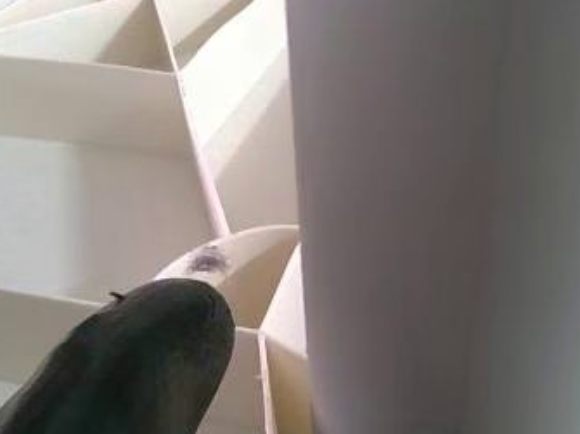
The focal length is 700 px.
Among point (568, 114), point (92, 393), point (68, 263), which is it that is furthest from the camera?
point (68, 263)

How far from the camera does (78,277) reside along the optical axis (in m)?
0.209

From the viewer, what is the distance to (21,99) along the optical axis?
0.941ft

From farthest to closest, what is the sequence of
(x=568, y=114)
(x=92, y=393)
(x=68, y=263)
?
(x=68, y=263)
(x=92, y=393)
(x=568, y=114)

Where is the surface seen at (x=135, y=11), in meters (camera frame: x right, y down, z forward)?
(-0.069, -0.093, 0.329)

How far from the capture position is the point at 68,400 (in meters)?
0.068

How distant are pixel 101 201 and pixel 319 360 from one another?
18.9 centimetres

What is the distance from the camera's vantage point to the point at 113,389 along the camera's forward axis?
71 millimetres

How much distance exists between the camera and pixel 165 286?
95mm

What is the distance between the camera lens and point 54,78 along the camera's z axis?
0.924 ft

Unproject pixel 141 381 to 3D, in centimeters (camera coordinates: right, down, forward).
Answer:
(-1.5, 1.7, 7.4)

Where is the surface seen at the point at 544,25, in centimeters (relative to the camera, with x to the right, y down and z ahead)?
(1.6, -1.2, 4.4)

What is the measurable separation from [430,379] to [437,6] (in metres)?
0.029

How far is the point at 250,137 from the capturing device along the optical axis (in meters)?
0.255

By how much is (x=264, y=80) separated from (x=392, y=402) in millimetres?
246

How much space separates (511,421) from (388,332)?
0.012 m

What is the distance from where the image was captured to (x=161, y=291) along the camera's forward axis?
9.2 cm

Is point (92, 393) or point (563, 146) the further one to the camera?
point (92, 393)

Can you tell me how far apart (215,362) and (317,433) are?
20 mm

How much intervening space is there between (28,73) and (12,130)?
0.079ft

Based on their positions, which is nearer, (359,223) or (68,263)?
(359,223)

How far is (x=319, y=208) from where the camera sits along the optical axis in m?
0.060

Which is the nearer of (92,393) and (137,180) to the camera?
(92,393)
